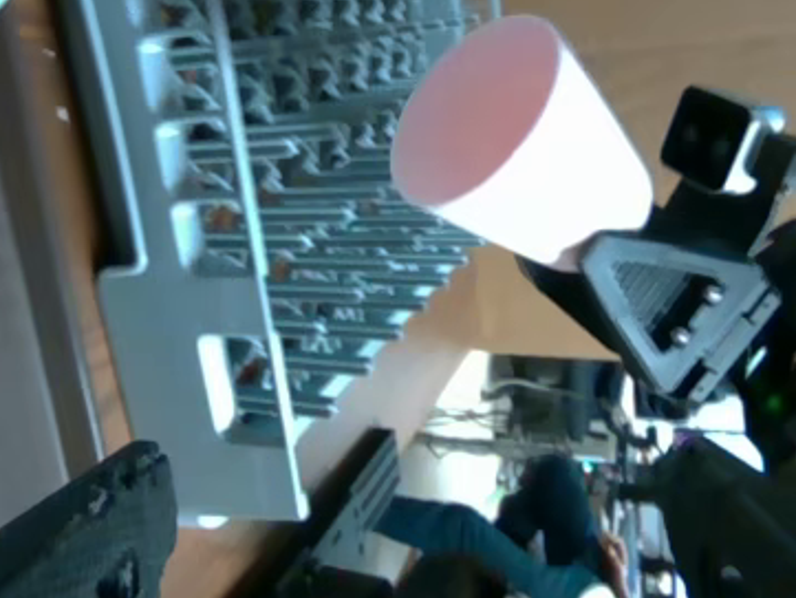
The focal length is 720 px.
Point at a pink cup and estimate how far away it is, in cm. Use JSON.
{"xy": [519, 162], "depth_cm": 22.2}
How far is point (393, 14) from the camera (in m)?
0.680
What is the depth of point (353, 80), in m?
0.612
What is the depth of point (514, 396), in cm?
339.9
